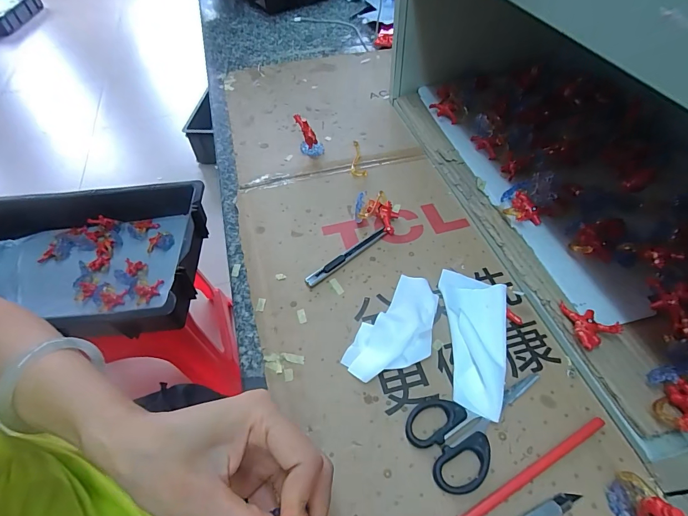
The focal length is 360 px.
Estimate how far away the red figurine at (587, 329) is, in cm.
33.1
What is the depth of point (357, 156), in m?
0.49
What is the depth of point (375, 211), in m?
0.42
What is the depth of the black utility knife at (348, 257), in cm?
40.6
